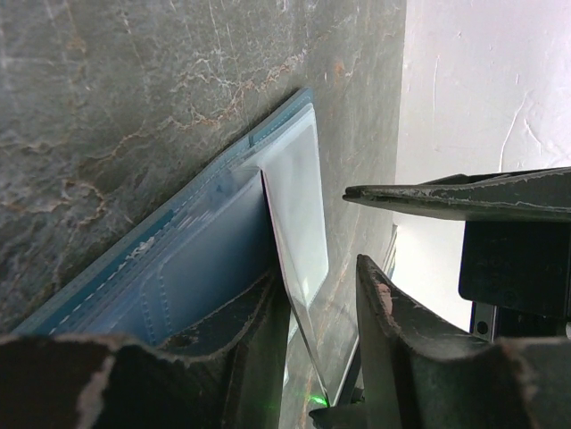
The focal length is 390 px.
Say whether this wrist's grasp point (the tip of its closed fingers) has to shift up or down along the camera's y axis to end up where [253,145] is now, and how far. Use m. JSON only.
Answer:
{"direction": "up", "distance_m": 0.043}

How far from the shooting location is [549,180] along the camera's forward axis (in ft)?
0.411

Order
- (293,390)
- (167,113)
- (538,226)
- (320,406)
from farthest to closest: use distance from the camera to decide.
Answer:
(320,406)
(293,390)
(538,226)
(167,113)

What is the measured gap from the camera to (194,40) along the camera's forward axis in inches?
4.12

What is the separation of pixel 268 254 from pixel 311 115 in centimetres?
7.2

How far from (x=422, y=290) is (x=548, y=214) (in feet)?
1.745

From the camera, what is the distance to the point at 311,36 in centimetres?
17.6

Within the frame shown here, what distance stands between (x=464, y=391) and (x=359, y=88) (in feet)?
0.825

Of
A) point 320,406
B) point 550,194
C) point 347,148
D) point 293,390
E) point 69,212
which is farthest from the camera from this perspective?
point 320,406

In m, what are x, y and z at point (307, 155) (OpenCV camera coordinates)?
(0.011, -0.027, 0.180)

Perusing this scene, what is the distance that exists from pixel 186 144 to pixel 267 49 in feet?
0.182

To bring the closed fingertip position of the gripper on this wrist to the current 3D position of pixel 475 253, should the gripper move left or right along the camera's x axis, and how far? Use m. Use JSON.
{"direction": "right", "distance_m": 0.078}

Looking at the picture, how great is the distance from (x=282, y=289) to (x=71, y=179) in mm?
67

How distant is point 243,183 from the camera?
12.9 cm

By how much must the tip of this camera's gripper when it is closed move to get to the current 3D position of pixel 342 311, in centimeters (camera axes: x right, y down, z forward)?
(3.2, 6.0, 16.3)

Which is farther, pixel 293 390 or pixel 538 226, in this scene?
pixel 293 390

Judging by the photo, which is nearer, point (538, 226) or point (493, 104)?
point (538, 226)

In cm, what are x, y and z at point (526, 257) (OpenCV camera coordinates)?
(10.5, 1.9, 15.7)

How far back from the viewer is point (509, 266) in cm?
16.2

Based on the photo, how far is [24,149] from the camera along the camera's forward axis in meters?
0.070

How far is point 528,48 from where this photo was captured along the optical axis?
40.2 cm

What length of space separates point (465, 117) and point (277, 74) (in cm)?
39.4

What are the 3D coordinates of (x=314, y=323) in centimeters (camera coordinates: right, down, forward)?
(1.9, 6.9, 24.3)

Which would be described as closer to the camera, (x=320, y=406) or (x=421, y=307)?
(x=421, y=307)

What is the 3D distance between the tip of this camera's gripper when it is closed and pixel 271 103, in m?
0.064

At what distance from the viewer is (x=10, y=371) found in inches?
1.33

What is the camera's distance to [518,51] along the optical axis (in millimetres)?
407
